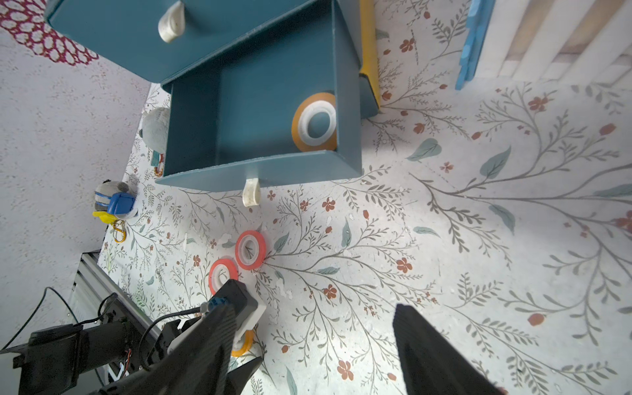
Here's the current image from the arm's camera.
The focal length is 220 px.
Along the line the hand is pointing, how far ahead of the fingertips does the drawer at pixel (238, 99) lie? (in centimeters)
The drawer at pixel (238, 99) is 21.9 centimeters ahead.
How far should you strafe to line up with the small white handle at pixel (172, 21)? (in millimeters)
Around 90 millimeters left.
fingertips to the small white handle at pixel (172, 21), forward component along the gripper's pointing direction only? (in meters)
0.105 meters.
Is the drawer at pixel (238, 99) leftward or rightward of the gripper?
Left.
